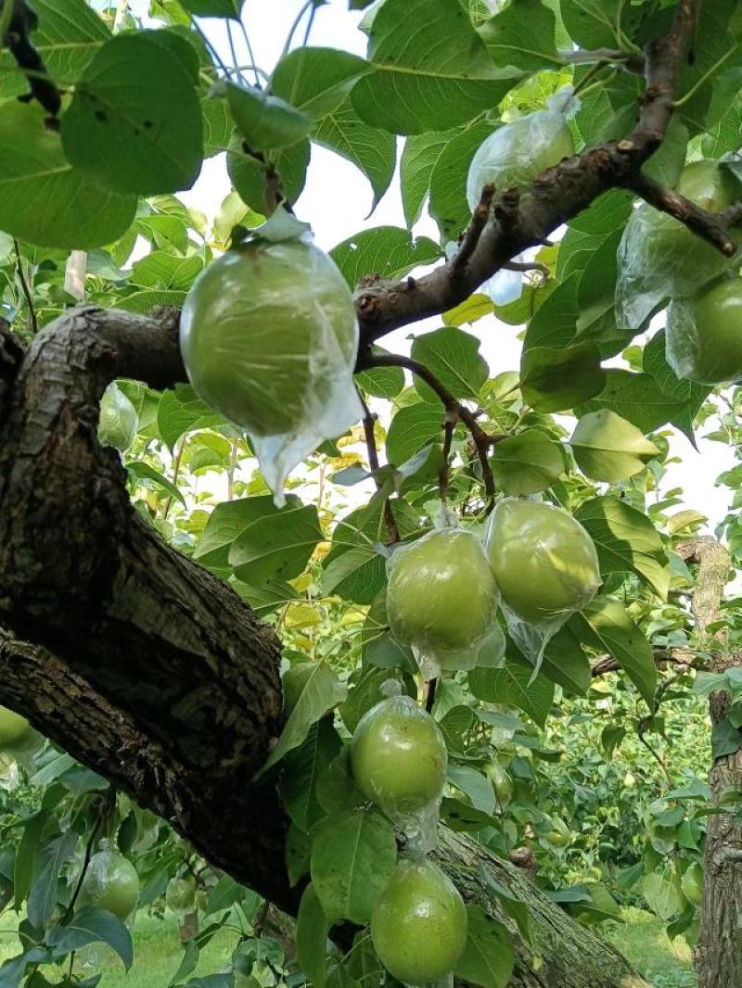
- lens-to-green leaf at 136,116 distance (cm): 69
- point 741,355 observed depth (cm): 87
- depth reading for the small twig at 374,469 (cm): 98
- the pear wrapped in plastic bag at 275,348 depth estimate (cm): 72
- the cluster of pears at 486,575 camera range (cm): 92
